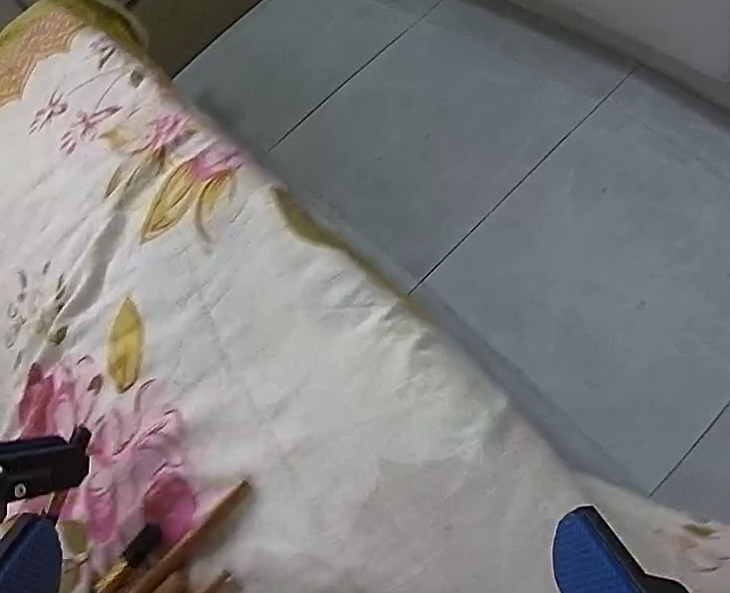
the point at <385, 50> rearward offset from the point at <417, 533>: 596 millimetres.
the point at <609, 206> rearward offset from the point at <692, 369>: 95 millimetres.
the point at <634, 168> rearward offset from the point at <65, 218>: 228 millimetres.
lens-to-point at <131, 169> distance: 344 millimetres.
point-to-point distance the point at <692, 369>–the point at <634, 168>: 217 millimetres.
